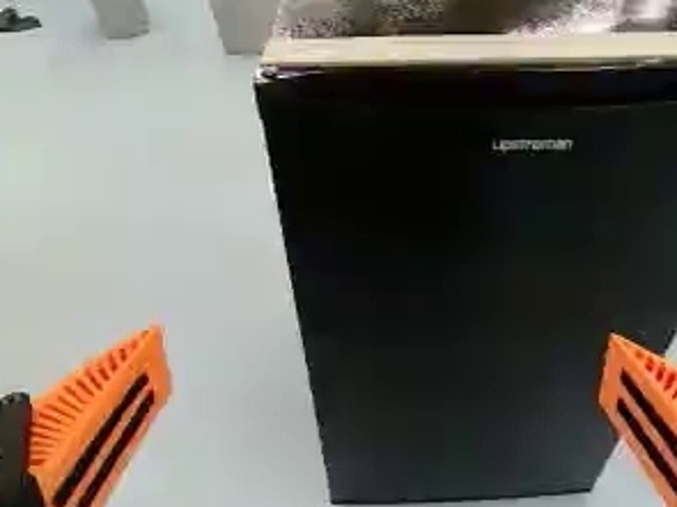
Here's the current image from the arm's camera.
What depth would a depth sensor at the camera report for the spot at pixel (164, 308) (meters)? Tell me briefly. Close to 1.37 m.
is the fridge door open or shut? it's shut
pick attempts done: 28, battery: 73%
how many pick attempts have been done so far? 28 pick attempts have been done.
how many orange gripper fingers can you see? there are two orange gripper fingers.
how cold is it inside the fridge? can't tell from the photo
The spot at pixel (111, 12) vs the pale blue floor near (51, 225): is the first one farther from the camera? yes
What's the z-distance of the spot at pixel (528, 136) from the camera (meters)? Tell me briefly. Depth: 0.46 m.
Please compute the straight-line distance between the spot at pixel (528, 136) and the pale blue floor near (51, 225). In meters, please. Tell me briefly. 1.53 m
